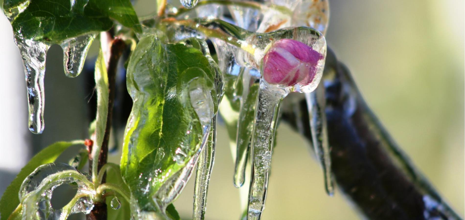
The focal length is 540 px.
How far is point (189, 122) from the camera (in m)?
0.090
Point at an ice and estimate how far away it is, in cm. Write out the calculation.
Position in the image: (246, 125)
Edge pixels: (237, 187), (252, 69)
Apparent size = sqrt((252 - 237)^2 + (187 - 69)^2) = 119 px
Actual size ≈ 2.7 cm
Distance = focal length * actual size / apparent size = 540 * 2.7 / 119 = 12.3 cm
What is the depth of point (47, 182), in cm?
10.1
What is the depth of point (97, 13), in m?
0.109
